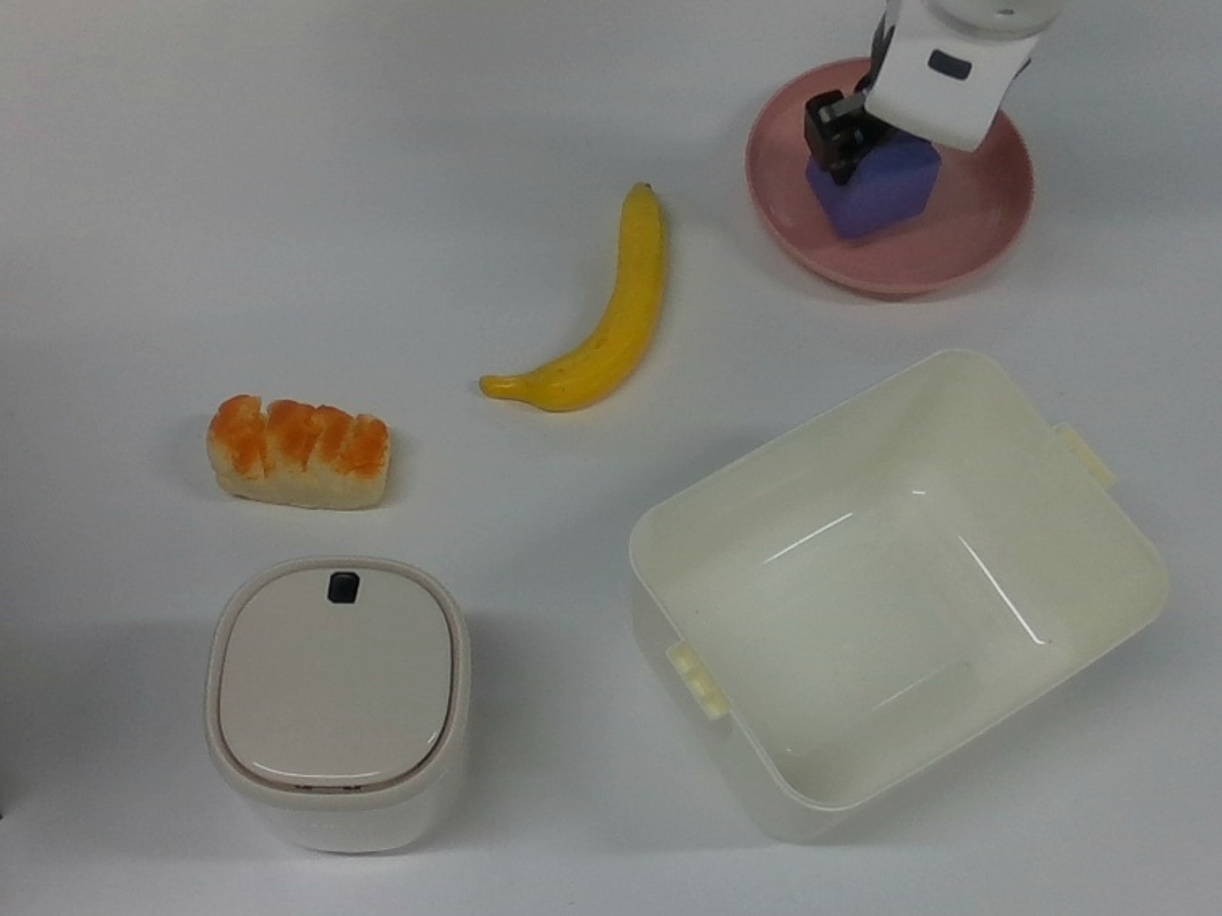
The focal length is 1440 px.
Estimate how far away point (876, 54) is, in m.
0.820
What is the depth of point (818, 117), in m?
0.852
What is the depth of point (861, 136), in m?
0.888
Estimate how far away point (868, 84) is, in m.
0.842
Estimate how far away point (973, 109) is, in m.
0.739
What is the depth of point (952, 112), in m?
0.739
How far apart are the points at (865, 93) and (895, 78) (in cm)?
11.2
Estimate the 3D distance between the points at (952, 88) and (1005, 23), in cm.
3.9
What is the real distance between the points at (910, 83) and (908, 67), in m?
0.008
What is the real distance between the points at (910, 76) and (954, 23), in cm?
3.3
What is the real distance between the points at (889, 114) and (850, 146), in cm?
15.5
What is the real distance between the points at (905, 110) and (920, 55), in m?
0.028
